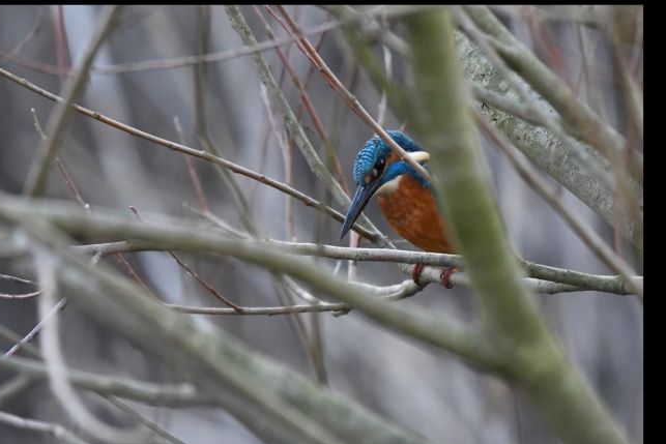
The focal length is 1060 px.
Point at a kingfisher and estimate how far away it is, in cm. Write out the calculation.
Position in the image: (400, 197)
Edges: (369, 141), (450, 288)
Apparent span = √((450 - 369)² + (288 - 141)²) = 168 px
Physical span ≈ 9.5 cm
Distance = focal length · physical span / apparent span = 1060 · 9.5 / 168 = 59.9 cm
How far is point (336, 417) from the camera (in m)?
0.331
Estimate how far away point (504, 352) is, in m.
0.321
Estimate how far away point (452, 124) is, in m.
0.313
